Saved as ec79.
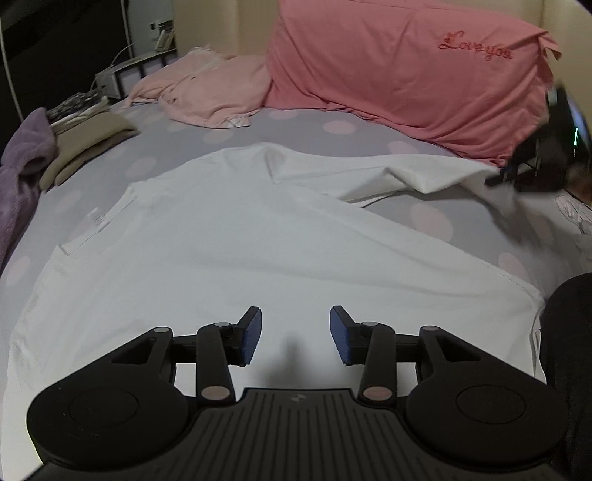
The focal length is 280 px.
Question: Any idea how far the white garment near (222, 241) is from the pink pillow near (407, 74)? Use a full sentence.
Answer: distance from the white garment near (222, 241) to the pink pillow near (407, 74) is roughly 462 millimeters

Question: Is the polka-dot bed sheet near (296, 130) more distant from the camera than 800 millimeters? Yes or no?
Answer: No

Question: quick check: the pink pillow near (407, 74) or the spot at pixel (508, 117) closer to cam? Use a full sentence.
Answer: Of the pink pillow near (407, 74) and the spot at pixel (508, 117), nearest the camera position is the spot at pixel (508, 117).

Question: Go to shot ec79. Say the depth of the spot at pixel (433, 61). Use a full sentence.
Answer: In camera coordinates, the spot at pixel (433, 61) has a depth of 383 millimeters.

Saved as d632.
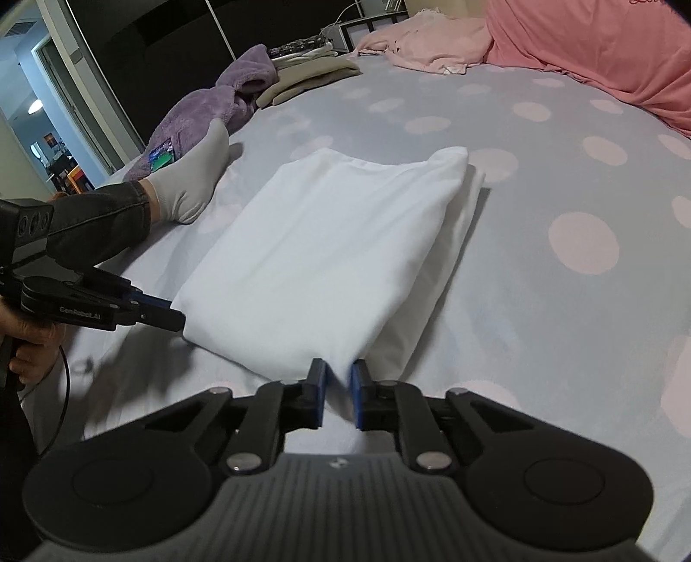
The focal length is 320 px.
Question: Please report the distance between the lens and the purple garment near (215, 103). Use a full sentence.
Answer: The purple garment near (215, 103) is at a depth of 676 millimeters.

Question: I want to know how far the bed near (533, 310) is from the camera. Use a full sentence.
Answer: The bed near (533, 310) appears at a camera distance of 198 millimeters.

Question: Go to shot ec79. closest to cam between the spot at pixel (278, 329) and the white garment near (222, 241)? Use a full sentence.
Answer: Between the spot at pixel (278, 329) and the white garment near (222, 241), the lens is nearest to the spot at pixel (278, 329).

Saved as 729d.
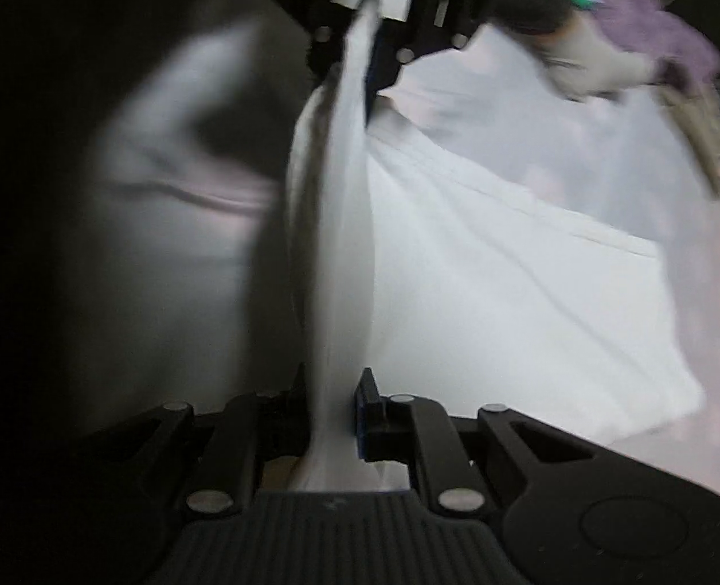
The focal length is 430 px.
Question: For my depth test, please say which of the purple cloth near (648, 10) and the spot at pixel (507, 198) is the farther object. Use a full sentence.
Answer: Comparing how far the purple cloth near (648, 10) and the spot at pixel (507, 198) are from the camera, the farther is the purple cloth near (648, 10).

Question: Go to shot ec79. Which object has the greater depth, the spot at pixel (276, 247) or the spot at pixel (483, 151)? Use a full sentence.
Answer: Of the spot at pixel (276, 247) and the spot at pixel (483, 151), the more distant from the viewpoint is the spot at pixel (483, 151).

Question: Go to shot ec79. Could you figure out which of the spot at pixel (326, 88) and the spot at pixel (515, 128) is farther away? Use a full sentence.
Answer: For the spot at pixel (326, 88) versus the spot at pixel (515, 128), the deeper object is the spot at pixel (326, 88).

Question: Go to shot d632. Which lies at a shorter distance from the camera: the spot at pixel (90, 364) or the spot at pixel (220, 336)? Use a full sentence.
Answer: When the spot at pixel (90, 364) and the spot at pixel (220, 336) are compared by distance to the camera, the closer is the spot at pixel (220, 336).

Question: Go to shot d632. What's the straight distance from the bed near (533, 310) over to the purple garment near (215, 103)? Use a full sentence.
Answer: The bed near (533, 310) and the purple garment near (215, 103) are 826 millimeters apart.

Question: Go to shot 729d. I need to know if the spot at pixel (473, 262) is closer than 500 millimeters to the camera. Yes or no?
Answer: Yes

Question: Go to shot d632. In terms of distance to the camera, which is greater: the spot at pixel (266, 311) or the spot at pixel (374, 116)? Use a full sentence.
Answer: Between the spot at pixel (266, 311) and the spot at pixel (374, 116), the object deeper in the scene is the spot at pixel (374, 116).

